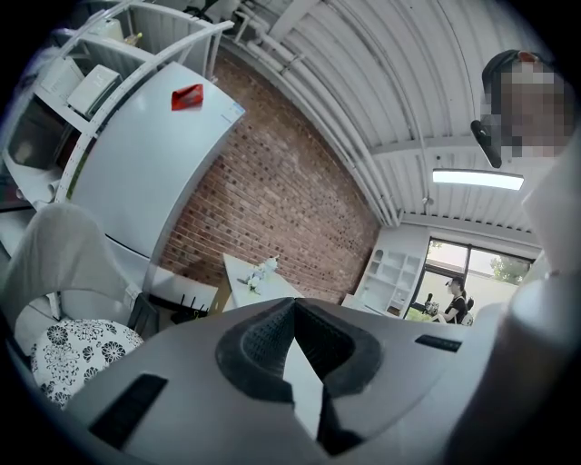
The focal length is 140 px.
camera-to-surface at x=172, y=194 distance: 0.5 m
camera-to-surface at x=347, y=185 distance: 2.0 m
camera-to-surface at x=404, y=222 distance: 2.7 m
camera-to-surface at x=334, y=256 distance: 2.1 m
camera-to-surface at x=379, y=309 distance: 2.1 m
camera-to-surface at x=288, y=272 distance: 1.7 m
